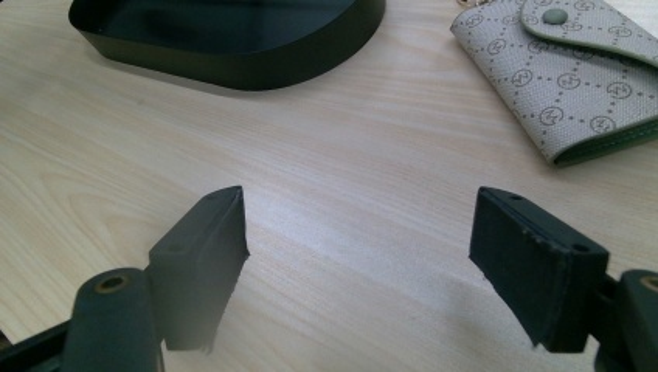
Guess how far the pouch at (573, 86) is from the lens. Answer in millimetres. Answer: 143 millimeters
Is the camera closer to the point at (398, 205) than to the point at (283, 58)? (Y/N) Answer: Y
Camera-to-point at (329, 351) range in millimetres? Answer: 131 millimeters
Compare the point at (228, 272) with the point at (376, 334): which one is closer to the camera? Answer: the point at (228, 272)
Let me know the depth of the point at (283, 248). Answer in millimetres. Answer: 159 millimeters
